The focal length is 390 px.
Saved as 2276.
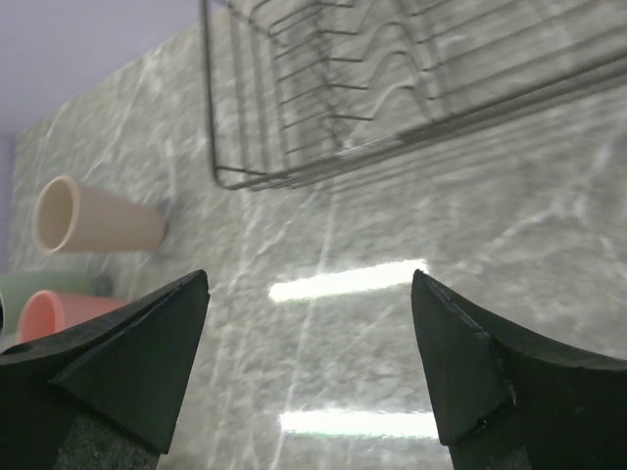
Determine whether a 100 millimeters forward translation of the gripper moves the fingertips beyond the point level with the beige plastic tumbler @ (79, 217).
no
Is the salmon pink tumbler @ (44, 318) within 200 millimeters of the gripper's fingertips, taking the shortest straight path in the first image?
no
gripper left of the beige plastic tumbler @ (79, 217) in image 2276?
no
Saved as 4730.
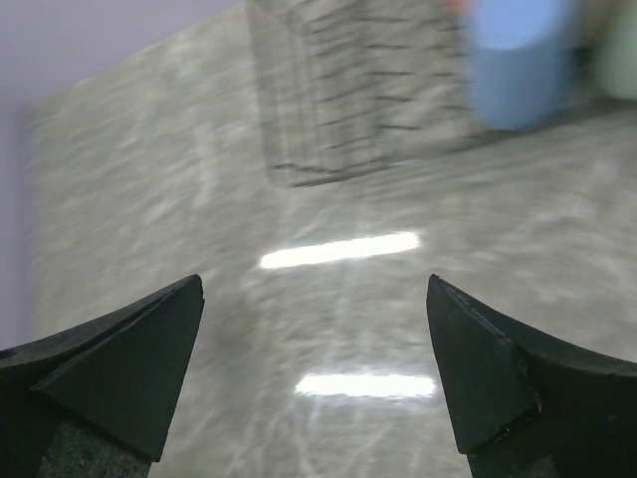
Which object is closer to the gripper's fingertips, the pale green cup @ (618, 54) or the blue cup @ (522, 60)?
blue cup
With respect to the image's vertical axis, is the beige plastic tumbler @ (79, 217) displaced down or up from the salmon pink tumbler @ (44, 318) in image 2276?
up
